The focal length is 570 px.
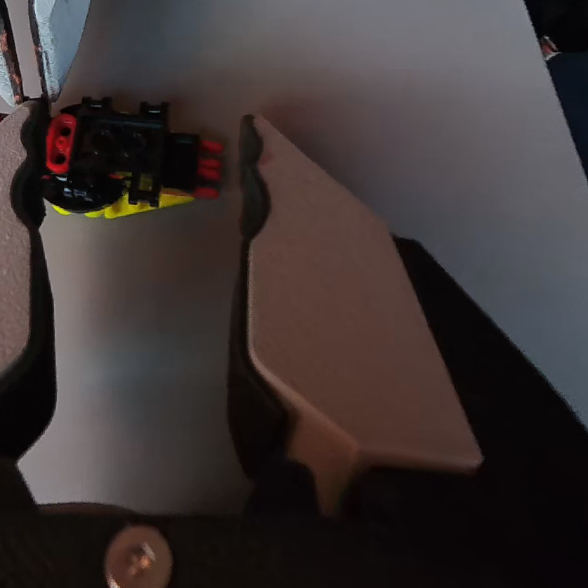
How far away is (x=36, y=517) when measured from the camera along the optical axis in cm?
5.4

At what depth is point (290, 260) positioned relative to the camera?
0.299 feet

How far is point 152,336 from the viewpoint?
0.152m

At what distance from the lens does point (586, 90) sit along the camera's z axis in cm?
21.2

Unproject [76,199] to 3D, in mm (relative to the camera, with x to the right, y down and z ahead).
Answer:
(-57, -24, 137)

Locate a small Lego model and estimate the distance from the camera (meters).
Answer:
(127, 162), 0.136 meters

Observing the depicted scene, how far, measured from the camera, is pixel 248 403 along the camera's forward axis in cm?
7.9

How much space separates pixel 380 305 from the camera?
0.088m

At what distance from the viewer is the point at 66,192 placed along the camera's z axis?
5.35 inches

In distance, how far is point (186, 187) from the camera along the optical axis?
0.143 m

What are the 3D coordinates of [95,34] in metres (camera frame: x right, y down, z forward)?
(-0.062, -0.082, 0.159)
